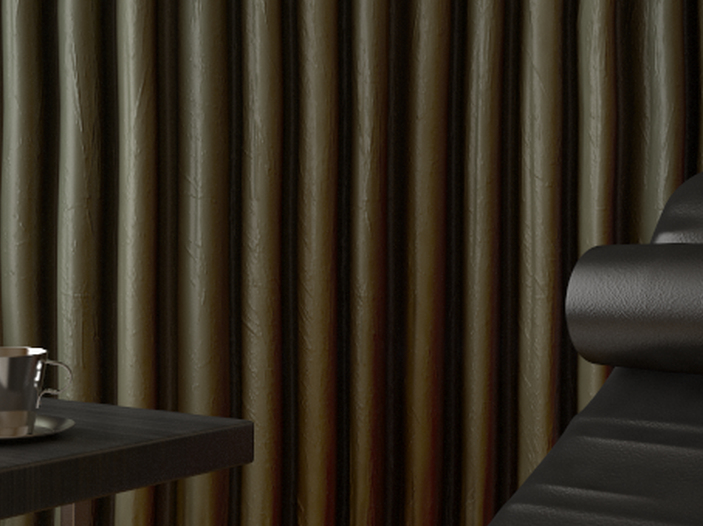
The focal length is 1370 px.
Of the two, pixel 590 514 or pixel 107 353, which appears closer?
pixel 590 514

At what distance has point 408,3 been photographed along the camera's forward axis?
2293 millimetres

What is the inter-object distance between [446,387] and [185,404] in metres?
0.47

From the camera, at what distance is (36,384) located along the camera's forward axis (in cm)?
131

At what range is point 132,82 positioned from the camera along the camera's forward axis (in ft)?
7.13

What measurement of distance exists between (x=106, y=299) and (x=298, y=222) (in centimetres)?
34

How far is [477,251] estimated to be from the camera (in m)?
2.30

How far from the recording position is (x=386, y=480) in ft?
7.74

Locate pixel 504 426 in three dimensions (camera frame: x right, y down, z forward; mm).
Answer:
(265, 283, 2383)

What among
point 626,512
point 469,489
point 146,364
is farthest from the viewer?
point 469,489

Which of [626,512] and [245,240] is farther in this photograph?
[245,240]

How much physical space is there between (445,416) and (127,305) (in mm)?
573

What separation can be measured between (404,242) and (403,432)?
0.32m

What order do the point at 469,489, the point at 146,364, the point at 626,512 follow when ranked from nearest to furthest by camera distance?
the point at 626,512, the point at 146,364, the point at 469,489

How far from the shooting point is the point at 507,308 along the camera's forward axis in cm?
237

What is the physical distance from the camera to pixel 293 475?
2.30 metres

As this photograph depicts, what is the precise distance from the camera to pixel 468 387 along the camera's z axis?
2324 mm

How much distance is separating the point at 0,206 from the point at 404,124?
682mm

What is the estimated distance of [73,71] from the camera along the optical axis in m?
2.18

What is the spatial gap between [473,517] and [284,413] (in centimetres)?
37

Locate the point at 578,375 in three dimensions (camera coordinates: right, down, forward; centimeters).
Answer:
(38, 19, 231)

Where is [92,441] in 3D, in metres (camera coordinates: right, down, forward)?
(-0.24, 0.17, 1.29)

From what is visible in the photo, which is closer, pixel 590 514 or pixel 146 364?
pixel 590 514
